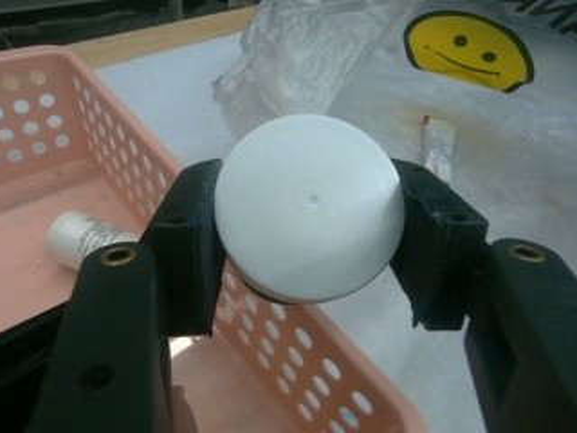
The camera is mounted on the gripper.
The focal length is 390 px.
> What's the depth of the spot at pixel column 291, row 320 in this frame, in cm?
15.1 centimetres
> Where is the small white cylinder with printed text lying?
It is lying inside the pink basket.
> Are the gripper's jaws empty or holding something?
The jaws are holding a round white object.
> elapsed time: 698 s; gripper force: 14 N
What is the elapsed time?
698 s
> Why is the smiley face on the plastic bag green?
The smiley face isn't green; it's yellow.
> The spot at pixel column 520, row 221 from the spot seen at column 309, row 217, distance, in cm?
29.7 centimetres
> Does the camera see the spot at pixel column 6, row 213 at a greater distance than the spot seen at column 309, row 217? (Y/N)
Y
